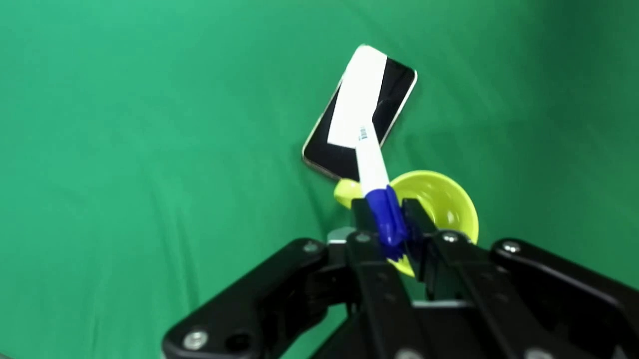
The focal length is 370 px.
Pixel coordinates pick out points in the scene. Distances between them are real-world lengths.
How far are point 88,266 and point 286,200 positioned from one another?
0.711ft

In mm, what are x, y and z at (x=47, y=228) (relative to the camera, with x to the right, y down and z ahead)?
(-288, 49, 386)

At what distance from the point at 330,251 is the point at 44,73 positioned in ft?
1.453

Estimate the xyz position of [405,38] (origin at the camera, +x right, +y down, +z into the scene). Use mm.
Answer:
(96, -163, 417)

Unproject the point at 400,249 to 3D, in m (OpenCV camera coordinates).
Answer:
(0.033, 0.029, 0.153)

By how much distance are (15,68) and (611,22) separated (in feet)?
2.215

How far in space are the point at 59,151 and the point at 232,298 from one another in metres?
0.402

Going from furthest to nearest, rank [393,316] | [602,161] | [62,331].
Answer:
1. [602,161]
2. [62,331]
3. [393,316]

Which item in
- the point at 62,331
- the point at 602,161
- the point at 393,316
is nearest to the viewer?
the point at 393,316

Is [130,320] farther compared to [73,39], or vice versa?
[73,39]

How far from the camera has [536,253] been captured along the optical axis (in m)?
0.117

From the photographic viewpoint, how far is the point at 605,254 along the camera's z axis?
0.386 m

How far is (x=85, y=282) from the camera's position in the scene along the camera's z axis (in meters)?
0.379

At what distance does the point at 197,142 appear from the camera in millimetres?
399

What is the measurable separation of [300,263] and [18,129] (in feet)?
1.446

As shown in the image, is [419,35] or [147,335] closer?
[147,335]

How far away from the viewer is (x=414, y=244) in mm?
149

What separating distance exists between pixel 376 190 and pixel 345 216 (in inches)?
8.58

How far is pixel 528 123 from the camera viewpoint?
1.328 ft

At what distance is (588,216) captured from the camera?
0.392 meters

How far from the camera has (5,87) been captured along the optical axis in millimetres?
405

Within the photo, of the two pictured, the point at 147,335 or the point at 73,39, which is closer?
the point at 147,335

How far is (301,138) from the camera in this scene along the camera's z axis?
1.313ft
